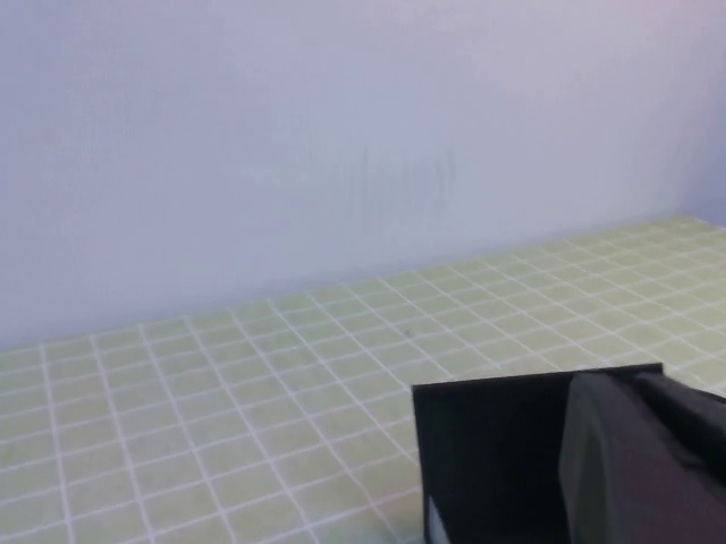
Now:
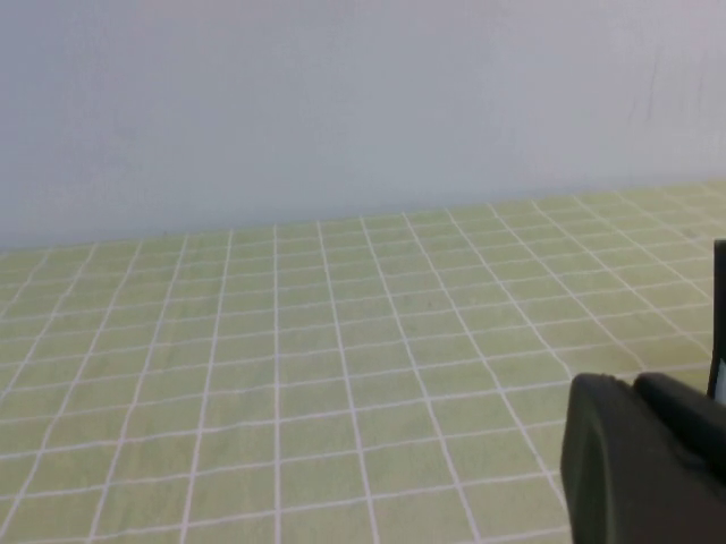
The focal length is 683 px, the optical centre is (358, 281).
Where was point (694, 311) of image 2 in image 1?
[412, 423]
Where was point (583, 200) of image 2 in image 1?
[318, 297]
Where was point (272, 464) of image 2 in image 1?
out of view
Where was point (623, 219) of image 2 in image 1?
[352, 319]
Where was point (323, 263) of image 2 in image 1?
[47, 402]
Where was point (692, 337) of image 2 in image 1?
[410, 455]
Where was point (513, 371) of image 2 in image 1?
[251, 523]
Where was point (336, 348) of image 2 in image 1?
[60, 523]
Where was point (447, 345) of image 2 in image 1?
[185, 499]
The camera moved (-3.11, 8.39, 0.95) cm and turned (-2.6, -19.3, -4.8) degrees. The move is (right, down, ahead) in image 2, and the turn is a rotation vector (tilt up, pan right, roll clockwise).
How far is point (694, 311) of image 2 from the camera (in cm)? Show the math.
In image 1: (412, 423)
Lens distortion: small
With the camera's turn undone = (412, 423) rotated by (2.6, 19.3, 4.8) degrees = (645, 416)
Disparity in y = 416 - 311 = 105 px
Pixels from centre = 416 - 281 = 135 px
Depth = (focal length × move down - pixels from centre × move ahead) / disparity = (683 × 8.39 - 135 × 0.95) / 105 = (5730.37 - 128.25) / 105 = 5602.12 / 105 = 53.4 cm
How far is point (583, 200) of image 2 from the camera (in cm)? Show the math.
In image 1: (318, 297)
Lens distortion: small
With the camera's turn undone = (318, 297) rotated by (2.6, 19.3, 4.8) degrees = (553, 272)
Disparity in y = 272 - 200 = 72 px
Pixels from centre = 272 - 281 = -9 px
Depth = (focal length × move down - pixels from centre × move ahead) / disparity = (683 × 8.39 - (-9) × 0.95) / 72 = (5730.37 - (-8.55)) / 72 = 5738.92 / 72 = 79.7 cm
